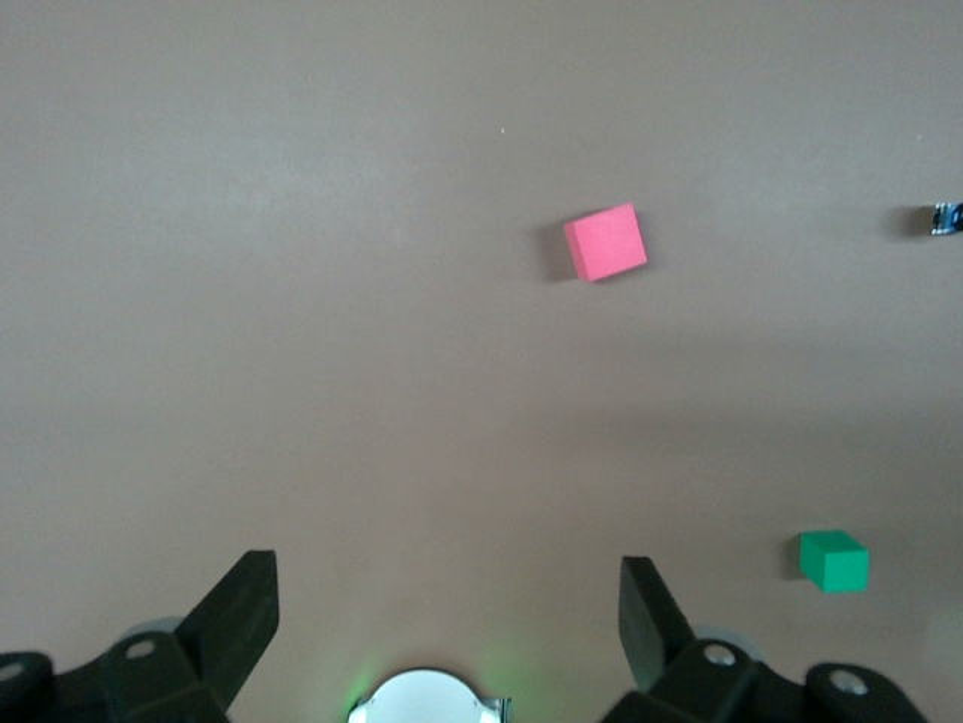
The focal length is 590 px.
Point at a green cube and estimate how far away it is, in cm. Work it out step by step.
Position in the image: (832, 561)
Endpoints: (833, 530), (833, 592)
Size in the image = 592 - 530 = 62 px
Actual size: about 7.0 cm
Distance from the camera = focal length * actual size / size in the image = 590 * 7.0 / 62 = 66.6 cm
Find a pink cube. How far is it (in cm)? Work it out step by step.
Position in the image: (605, 241)
Endpoints: (572, 255), (639, 232)
Size in the image = sqrt((639 - 572)^2 + (255 - 232)^2) = 71 px
Actual size: about 6.7 cm
Distance from the camera = focal length * actual size / size in the image = 590 * 6.7 / 71 = 55.7 cm
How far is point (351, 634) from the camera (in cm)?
71.0
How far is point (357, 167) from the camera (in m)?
0.60
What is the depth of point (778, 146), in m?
0.60
